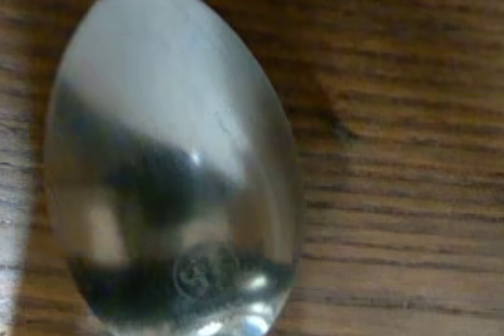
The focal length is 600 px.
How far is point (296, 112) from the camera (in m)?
0.071
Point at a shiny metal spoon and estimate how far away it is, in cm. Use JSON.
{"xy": [172, 185], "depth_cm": 6.4}
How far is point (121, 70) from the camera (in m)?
0.062
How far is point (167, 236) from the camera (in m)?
0.066
